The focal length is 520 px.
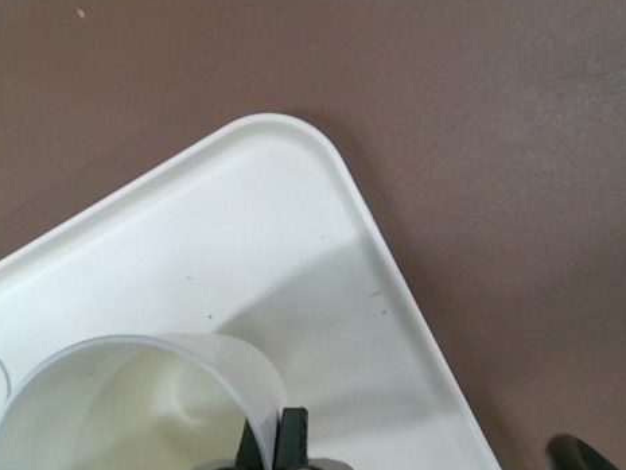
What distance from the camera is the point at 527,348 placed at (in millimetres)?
200

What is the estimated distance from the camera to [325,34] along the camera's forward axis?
0.211 meters

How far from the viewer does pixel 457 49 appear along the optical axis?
0.202 meters

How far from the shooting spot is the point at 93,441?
0.570ft

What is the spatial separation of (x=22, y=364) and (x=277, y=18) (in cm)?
19.3

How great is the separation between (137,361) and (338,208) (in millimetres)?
96

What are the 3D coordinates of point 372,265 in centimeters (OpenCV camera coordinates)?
(2.3, 1.2, 20.7)

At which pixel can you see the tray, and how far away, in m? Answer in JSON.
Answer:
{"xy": [268, 216], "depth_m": 0.214}

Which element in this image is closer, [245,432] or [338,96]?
[245,432]

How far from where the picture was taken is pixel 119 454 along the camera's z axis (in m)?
0.182

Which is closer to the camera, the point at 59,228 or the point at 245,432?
the point at 245,432

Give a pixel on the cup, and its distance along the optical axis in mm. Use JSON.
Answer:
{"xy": [108, 445], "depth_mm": 179}

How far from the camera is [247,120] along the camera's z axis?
0.207m

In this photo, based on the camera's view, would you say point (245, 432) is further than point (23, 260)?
No

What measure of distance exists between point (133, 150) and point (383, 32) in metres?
0.116

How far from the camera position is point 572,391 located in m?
0.198

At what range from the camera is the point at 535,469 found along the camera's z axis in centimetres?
20.1

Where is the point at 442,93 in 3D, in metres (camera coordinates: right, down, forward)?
(0.050, -0.055, 0.203)

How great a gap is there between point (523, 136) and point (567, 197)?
2.8 cm
